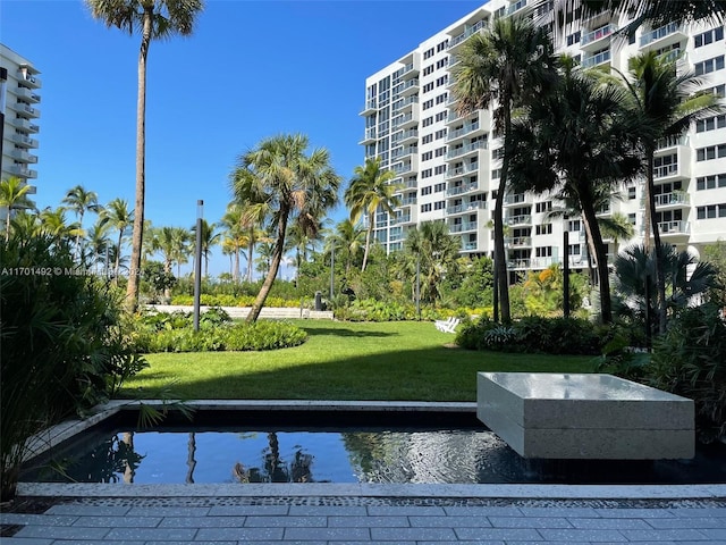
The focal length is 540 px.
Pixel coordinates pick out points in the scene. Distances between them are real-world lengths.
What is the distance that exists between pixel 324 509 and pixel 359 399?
4.12m

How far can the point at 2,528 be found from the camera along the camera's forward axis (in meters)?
3.39

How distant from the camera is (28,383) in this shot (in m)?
3.88

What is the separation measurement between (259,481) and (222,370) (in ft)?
19.3

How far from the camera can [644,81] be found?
1705 cm

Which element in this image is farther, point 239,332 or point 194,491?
point 239,332

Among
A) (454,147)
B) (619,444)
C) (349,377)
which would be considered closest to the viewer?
(619,444)

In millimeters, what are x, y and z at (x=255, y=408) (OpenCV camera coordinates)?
(-1398, 1767, 7082)

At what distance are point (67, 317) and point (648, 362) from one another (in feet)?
22.9

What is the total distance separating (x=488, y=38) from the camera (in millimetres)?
17141

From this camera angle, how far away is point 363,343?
17.1 metres

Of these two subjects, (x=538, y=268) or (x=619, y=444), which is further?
(x=538, y=268)

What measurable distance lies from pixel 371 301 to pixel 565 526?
27968mm

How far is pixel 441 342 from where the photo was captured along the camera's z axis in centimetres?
1808

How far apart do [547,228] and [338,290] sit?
2456 centimetres

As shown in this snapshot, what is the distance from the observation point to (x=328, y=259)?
48906mm

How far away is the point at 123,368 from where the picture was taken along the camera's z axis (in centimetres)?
729

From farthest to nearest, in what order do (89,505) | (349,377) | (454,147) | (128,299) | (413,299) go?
1. (454,147)
2. (413,299)
3. (128,299)
4. (349,377)
5. (89,505)

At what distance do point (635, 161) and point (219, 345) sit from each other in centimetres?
1365

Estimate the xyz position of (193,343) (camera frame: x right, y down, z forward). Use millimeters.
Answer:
(-4461, 1865, 14289)

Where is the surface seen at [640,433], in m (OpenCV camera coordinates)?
(2.65, 1.54, 5.20)

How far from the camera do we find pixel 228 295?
1592 inches

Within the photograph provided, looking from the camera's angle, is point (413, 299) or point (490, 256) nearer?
point (413, 299)
